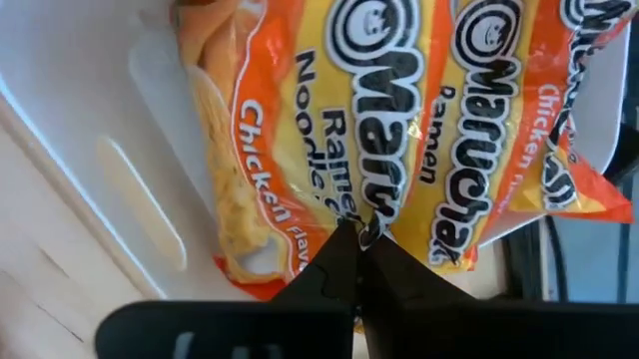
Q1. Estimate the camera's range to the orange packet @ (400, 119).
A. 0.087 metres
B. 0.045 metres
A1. A

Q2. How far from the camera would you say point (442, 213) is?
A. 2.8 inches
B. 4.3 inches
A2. B

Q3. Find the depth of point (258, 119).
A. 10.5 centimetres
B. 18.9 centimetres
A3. A

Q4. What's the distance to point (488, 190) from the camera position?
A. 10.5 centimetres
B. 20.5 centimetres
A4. A

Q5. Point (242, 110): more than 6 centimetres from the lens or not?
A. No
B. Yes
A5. B

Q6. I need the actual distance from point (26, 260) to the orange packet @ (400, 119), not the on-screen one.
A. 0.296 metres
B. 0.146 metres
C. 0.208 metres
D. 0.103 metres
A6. C

